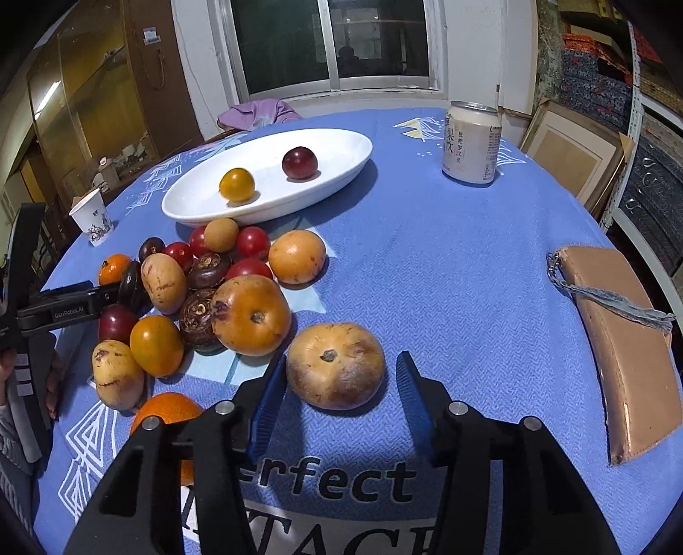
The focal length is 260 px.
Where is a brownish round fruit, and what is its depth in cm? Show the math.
Pixel: (335, 363)
Endpoints: (335, 323), (335, 410)
Size in the image = 410 − 323 = 87 px
Actual size ≈ 3.8 cm
Distance = focal length × actual size ÷ size in the image = 260 × 3.8 ÷ 87 = 11.4 cm
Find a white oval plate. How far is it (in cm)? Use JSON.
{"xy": [193, 201], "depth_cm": 27.8}
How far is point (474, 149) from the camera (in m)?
0.22
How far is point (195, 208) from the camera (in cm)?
26.8
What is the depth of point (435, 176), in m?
0.27
